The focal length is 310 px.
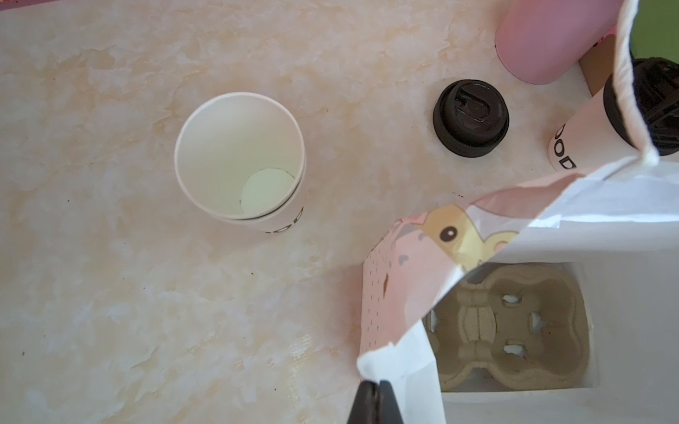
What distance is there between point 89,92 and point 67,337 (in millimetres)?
242

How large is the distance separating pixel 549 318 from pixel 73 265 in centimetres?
48.1

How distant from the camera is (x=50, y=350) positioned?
31.9 centimetres

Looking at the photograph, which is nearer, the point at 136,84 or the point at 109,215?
the point at 109,215

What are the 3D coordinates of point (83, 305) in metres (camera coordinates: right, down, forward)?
(-0.242, 0.084, 0.328)

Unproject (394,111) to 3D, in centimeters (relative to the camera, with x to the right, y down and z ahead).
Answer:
(6.9, -11.5, 37.6)

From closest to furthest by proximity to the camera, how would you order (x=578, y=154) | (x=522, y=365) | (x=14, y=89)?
(x=522, y=365), (x=578, y=154), (x=14, y=89)

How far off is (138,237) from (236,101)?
0.626 feet

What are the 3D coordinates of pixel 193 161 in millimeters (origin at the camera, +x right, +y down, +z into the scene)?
(-105, -34, 243)

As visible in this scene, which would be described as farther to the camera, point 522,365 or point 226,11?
point 226,11

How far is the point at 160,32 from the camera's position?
400 millimetres

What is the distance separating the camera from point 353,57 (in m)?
0.393

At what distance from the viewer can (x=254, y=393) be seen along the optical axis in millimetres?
308

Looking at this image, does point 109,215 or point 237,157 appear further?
point 109,215

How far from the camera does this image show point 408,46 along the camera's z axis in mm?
398

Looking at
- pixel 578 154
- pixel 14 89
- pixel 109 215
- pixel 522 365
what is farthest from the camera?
pixel 14 89

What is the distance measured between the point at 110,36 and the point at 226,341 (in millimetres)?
354

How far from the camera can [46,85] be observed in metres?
0.383

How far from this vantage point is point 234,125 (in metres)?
0.262

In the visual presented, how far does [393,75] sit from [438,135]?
9.3cm

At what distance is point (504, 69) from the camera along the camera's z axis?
0.391 metres

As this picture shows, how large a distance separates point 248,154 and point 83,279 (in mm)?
200

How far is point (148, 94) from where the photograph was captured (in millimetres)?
380
